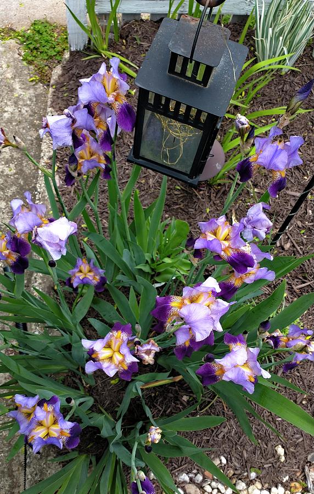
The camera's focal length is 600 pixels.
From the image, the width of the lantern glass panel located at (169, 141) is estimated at 0.082m.
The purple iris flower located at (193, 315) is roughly 0.094m across.
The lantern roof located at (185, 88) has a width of 0.141m.
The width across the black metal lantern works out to 0.144m.
